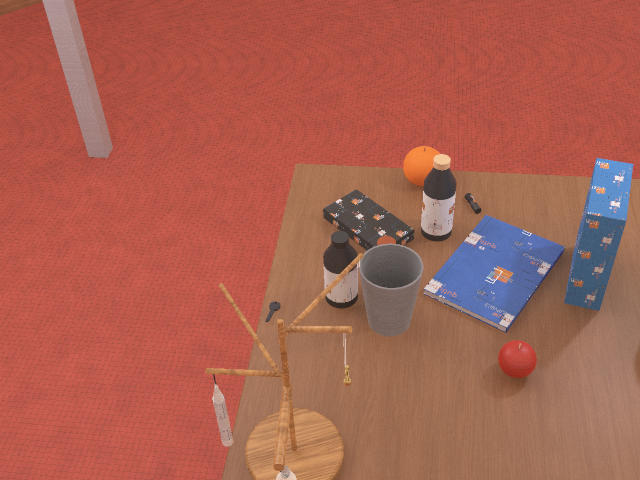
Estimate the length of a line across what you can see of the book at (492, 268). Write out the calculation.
Physical size ≈ 16.5 cm
Opposite edges: (460, 246), (531, 296)
Size in the image = √((531 - 460)² + (296 - 246)²) = 87 px
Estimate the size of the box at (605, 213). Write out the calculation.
Physical size ≈ 25.1 cm
Opposite edges: (582, 306), (618, 162)
Size in the image = √((618 - 582)² + (306 - 162)²) = 148 px
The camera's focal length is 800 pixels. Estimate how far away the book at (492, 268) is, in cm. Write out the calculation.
Depth = focal length · physical size / size in the image = 800 · 16.5 / 87 = 151.7 cm
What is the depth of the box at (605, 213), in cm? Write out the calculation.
Depth = focal length · physical size / size in the image = 800 · 25.1 / 148 = 135.7 cm
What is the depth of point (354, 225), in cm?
152.6
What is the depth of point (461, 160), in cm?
288.0
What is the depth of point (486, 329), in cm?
136.0
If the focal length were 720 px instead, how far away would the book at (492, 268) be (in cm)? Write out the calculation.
Depth = focal length · physical size / size in the image = 720 · 16.5 / 87 = 136.6 cm
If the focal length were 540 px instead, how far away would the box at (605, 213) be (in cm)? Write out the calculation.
Depth = focal length · physical size / size in the image = 540 · 25.1 / 148 = 91.6 cm
